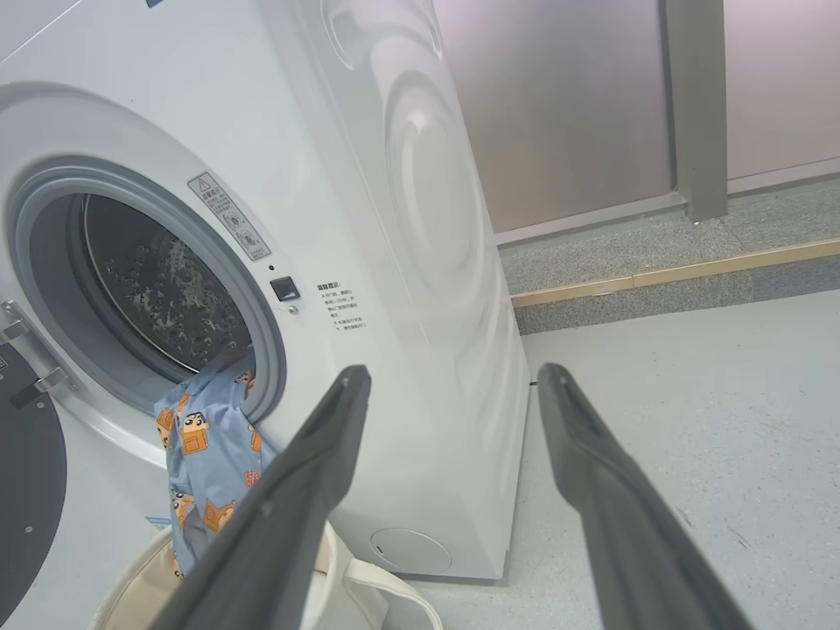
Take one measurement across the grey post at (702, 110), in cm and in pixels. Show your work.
Physical size ≈ 13.3 cm
Endpoints: (666, 112), (726, 109)
Apparent size = √((726 − 666)² + (112 − 109)²) = 60 px
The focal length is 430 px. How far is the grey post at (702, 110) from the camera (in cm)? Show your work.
Distance from the camera = focal length × physical size / apparent size = 430 × 13.3 / 60 = 95.3 cm
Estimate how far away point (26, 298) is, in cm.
48.6
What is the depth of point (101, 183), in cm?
38.3
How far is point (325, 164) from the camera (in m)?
0.318
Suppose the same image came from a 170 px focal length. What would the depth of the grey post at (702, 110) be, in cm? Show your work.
Distance from the camera = focal length × physical size / apparent size = 170 × 13.3 / 60 = 37.7 cm
